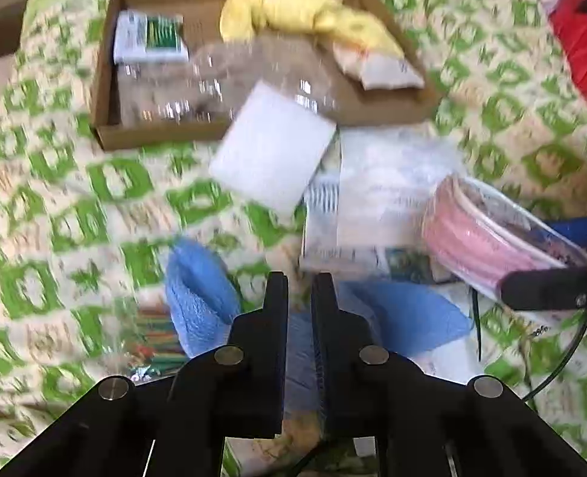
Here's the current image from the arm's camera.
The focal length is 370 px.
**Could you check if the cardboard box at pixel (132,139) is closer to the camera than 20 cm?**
No

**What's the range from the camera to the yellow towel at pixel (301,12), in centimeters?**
Approximately 29.1 cm

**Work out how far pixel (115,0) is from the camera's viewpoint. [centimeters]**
Approximately 28.4 cm

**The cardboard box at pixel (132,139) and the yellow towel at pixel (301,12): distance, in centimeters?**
Approximately 18.6 cm

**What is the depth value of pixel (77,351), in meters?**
Approximately 0.192 m

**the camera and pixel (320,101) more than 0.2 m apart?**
Yes

